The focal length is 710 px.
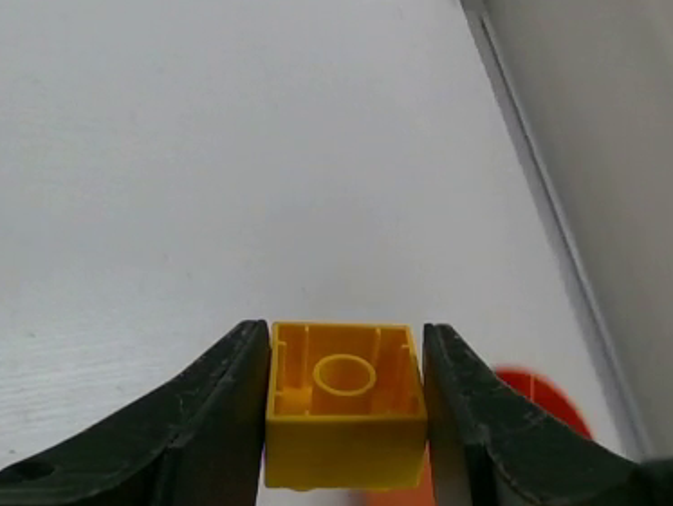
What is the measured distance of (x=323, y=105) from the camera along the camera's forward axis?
1.917ft

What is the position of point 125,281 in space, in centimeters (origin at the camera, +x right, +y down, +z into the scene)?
(-13.0, 1.7, 44.2)

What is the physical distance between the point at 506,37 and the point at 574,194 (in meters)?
0.196

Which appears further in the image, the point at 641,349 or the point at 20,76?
the point at 641,349

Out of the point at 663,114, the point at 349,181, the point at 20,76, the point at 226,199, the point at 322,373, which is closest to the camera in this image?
the point at 322,373

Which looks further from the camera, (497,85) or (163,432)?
(497,85)

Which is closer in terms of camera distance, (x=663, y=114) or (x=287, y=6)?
(x=287, y=6)

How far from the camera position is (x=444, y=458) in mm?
104

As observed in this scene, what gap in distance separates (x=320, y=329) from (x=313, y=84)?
467mm

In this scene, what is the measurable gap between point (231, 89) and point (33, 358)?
24.8cm

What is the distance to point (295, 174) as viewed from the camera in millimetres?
542

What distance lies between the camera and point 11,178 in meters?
0.428

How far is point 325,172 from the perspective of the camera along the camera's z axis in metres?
0.559

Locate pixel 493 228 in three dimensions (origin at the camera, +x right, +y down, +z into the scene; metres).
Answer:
(0.143, -0.022, 0.639)

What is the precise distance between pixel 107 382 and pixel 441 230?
30.7 cm

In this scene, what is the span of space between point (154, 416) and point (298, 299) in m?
0.408

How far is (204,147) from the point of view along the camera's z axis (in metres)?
0.508

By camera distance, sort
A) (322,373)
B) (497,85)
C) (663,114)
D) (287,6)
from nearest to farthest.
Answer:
(322,373) < (287,6) < (663,114) < (497,85)

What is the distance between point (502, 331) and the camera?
59.7 centimetres

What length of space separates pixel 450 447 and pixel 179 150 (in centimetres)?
43.0

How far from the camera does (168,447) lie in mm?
83

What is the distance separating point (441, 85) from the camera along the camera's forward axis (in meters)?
0.677

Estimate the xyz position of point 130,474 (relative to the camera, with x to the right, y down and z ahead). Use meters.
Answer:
(-0.021, 0.023, 0.073)
